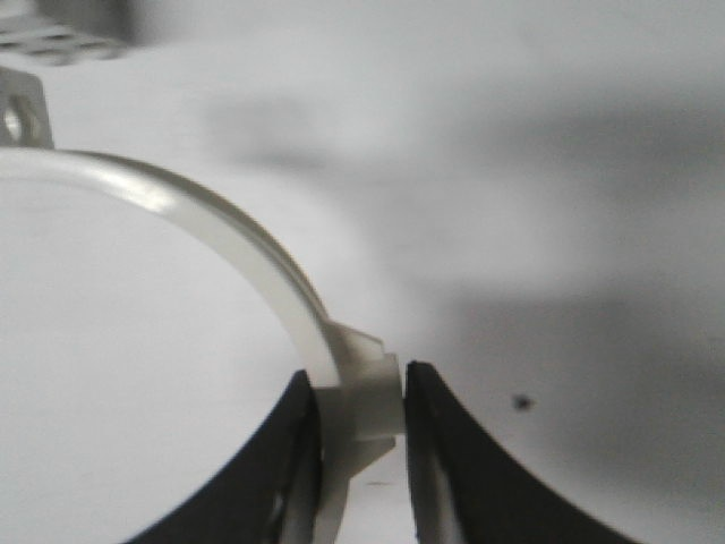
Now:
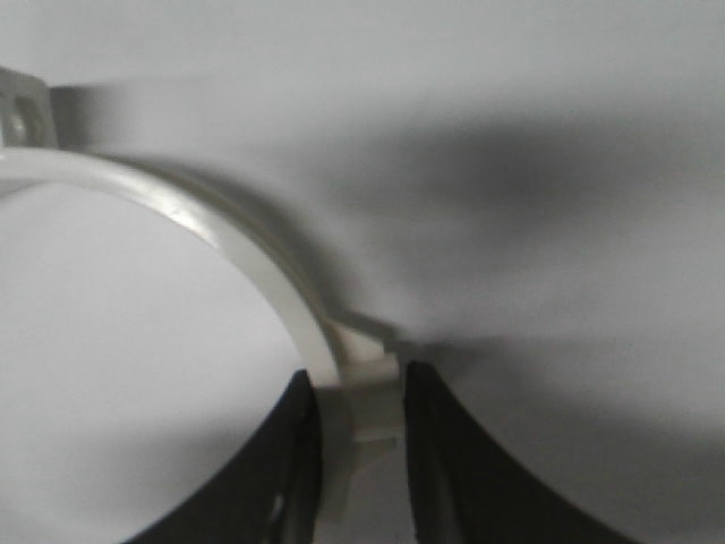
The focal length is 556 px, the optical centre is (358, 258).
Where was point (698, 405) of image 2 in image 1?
out of view
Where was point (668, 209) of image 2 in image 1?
out of view
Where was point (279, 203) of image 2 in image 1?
out of view
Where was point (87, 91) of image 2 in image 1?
out of view
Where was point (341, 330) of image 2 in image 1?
moved
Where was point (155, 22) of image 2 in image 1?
out of view
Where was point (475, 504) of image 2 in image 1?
on the gripper
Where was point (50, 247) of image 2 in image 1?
out of view
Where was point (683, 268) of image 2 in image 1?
out of view
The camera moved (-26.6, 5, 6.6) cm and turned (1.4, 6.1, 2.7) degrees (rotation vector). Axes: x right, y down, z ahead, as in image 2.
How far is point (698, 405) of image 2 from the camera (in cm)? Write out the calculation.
Match in image 1: out of view, so can't triangulate
Depth by eye ~ 12.5 cm
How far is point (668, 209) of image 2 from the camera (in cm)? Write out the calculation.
Match in image 1: out of view, so can't triangulate
Depth by eye ~ 12.1 cm
